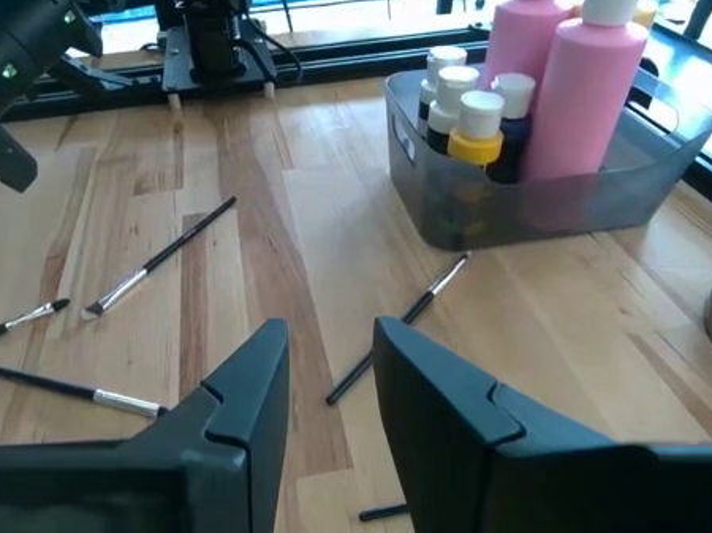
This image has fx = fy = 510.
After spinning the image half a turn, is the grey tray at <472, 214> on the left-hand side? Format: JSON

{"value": "yes"}

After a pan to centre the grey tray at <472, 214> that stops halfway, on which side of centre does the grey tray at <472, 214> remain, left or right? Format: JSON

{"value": "right"}

